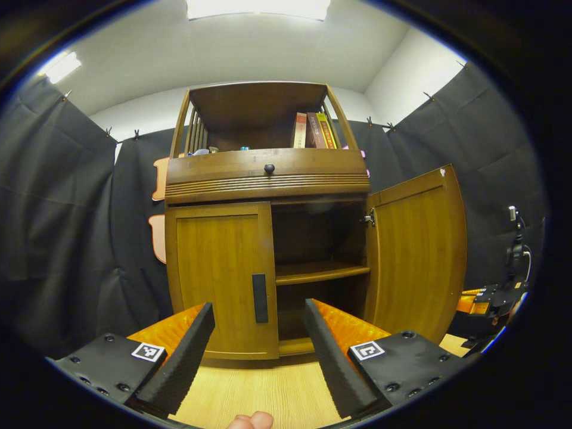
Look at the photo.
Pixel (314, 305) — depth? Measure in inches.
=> 5.4 in
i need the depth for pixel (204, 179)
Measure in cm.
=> 45.8 cm
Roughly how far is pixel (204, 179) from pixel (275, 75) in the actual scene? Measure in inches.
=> 81.7 in
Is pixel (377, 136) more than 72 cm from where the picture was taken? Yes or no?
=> yes
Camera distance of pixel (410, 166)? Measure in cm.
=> 110.9 cm
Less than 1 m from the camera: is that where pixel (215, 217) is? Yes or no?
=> yes
